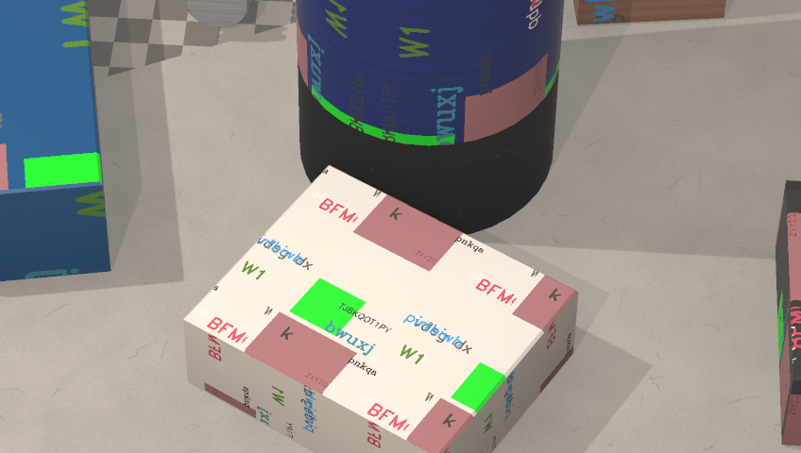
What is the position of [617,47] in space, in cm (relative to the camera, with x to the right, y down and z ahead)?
(6.7, -5.5, 89.9)

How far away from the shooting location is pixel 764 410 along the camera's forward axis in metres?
0.81

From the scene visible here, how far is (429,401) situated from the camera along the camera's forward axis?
0.77 metres

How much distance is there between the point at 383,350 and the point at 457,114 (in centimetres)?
7.2

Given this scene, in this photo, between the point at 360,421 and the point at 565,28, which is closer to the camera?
the point at 360,421

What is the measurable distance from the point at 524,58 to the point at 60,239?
0.461 feet

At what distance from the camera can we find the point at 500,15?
784mm

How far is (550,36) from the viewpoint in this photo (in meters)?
0.81

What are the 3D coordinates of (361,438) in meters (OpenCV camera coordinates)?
(-0.010, 0.056, 0.775)

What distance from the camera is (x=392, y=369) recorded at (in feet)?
2.55

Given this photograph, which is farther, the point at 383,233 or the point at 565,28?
the point at 565,28

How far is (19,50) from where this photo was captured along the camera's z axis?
0.84 metres

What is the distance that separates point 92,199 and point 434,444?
12.6 cm

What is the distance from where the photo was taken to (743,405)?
806 millimetres

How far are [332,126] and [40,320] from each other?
0.326 ft

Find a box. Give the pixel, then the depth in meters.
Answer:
(379, 328), 0.787 meters

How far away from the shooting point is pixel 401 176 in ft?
2.71
